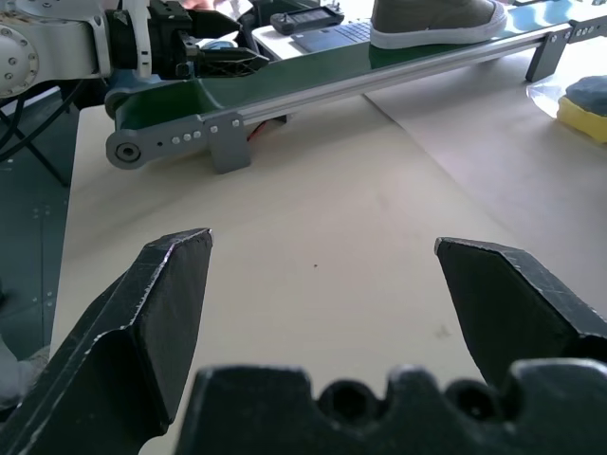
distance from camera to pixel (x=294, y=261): 324 millimetres.
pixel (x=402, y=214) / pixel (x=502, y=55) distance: 284 millimetres.
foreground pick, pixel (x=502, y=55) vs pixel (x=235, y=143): Pixel (x=235, y=143).
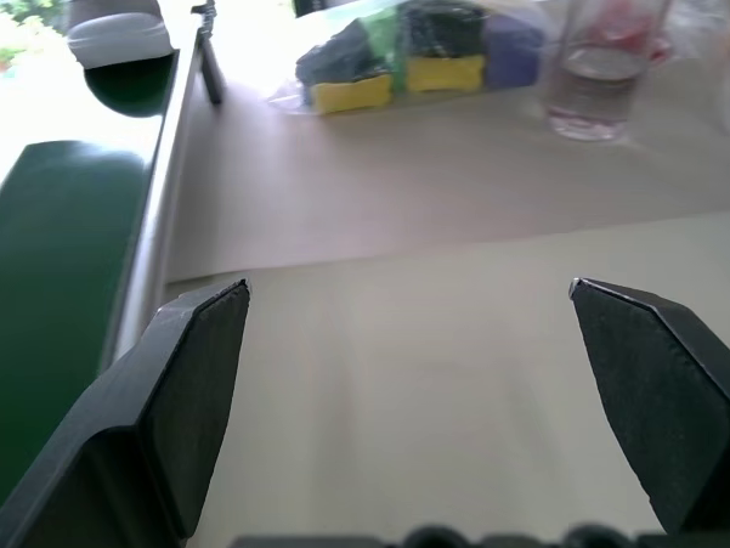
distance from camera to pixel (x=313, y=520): 192 millimetres.
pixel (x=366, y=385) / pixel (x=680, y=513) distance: 175 millimetres.
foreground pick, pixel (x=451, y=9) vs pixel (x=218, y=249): Pixel (x=218, y=249).
